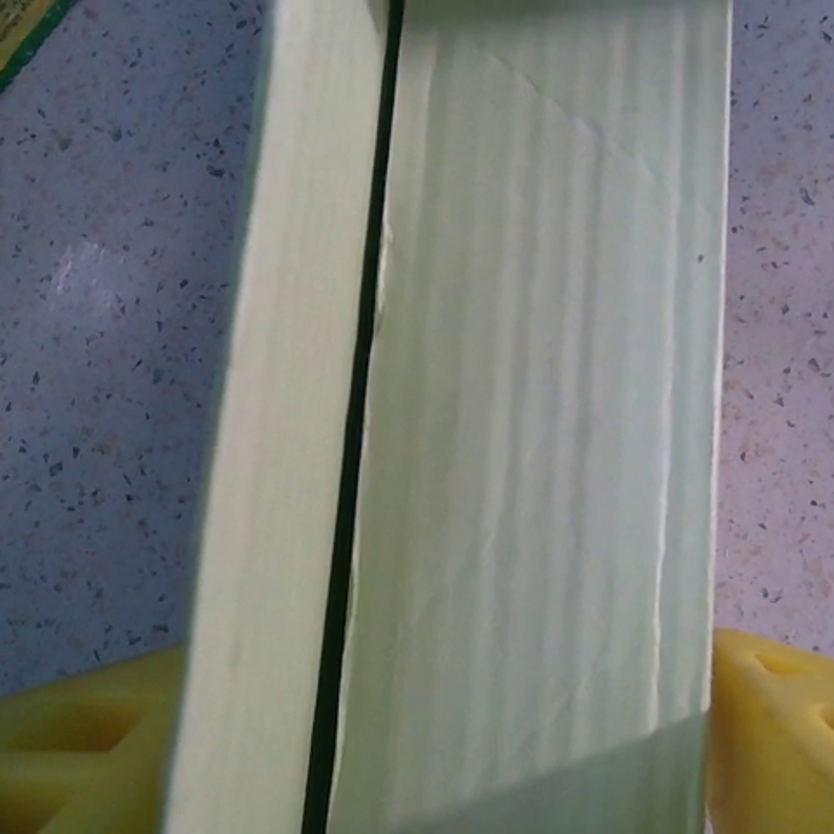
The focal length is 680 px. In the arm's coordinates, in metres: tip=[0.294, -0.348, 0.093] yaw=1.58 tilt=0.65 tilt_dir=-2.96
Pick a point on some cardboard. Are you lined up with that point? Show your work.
Cardboard: at (525, 687)
Where the gripper would land if it went straight down: (486, 664)
Gap right in the picture ≈ 0.007 m
Gap up in the picture ≈ 0.003 m
Picture right, in the arm's axes = (cos(yaw), sin(yaw)) = (cos(1.58), sin(1.58)) = (-0.009, 1.000)
Picture up, in the arm's axes = (-sin(yaw), cos(yaw)) = (-1.000, -0.009)
Move = gap right × picture right + gap up × picture up = 0.007 × (-0.009, 1.000) + 0.003 × (-1.000, -0.009) = (-0.003, 0.007) m
New position = tip + move = (0.294, -0.348) + (-0.003, 0.007) = (0.291, -0.341) m
Distance to move = √((-0.003)² + 0.007²) = 0.008 m
Lined up (within 0.02 m)? 0.008 < 0.02, so yes
